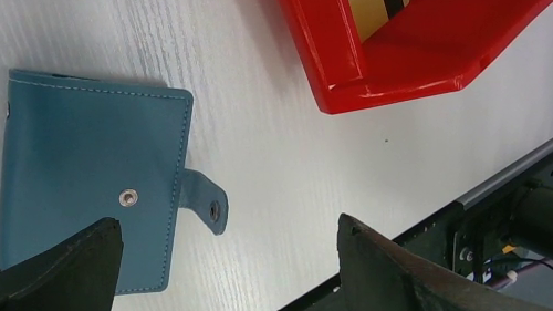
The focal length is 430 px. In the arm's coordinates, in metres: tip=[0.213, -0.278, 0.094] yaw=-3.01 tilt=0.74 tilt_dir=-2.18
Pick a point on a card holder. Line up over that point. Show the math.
Card holder: pixel (94, 149)
Spot straight below the gripper: (156, 173)
Gap right in the picture ≈ -0.027 m
Gap up in the picture ≈ 0.017 m
Picture right, in the arm's axes = (cos(yaw), sin(yaw)) = (cos(-3.01), sin(-3.01)) = (-0.991, -0.131)
Picture up, in the arm's axes = (-sin(yaw), cos(yaw)) = (0.131, -0.991)
Move = gap right · picture right + gap up · picture up = -0.027 · (-0.991, -0.131) + 0.017 · (0.131, -0.991) = (0.029, -0.013) m
New position = tip + move = (0.213, -0.278) + (0.029, -0.013) = (0.242, -0.291) m
Length of the move = √(0.029² + (-0.013)²) = 0.032 m
Lined up to begin with (within 0.02 m)? 0.032 ≥ 0.02, so no
